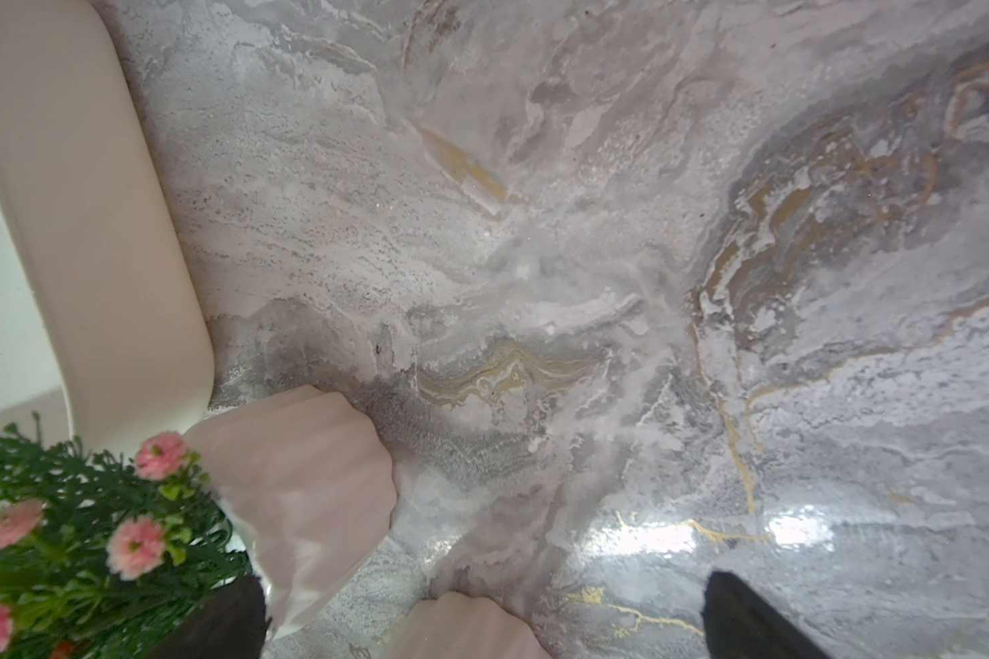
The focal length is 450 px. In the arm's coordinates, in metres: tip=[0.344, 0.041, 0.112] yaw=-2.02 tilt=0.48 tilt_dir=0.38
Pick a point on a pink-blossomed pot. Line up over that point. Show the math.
Pink-blossomed pot: at (295, 461)
Where the gripper would land: (568, 437)
Offset right in the picture ≈ -0.098 m
Offset up in the picture ≈ -0.006 m
Picture right, in the arm's axes = (cos(yaw), sin(yaw)) = (cos(-2.02), sin(-2.02)) = (-0.434, -0.901)
Picture up, in the arm's axes = (-sin(yaw), cos(yaw)) = (0.901, -0.434)
Move = offset right · picture right + offset up · picture up = -0.098 · (-0.434, -0.901) + (-0.006) · (0.901, -0.434) = (0.037, 0.091) m
Target = tip + move = (0.344, 0.041) + (0.037, 0.091) = (0.381, 0.132) m
Length of the move = √(0.037² + 0.091²) = 0.098 m
Lined up to begin with (within 0.02 m)? 0.098 ≥ 0.02, so no
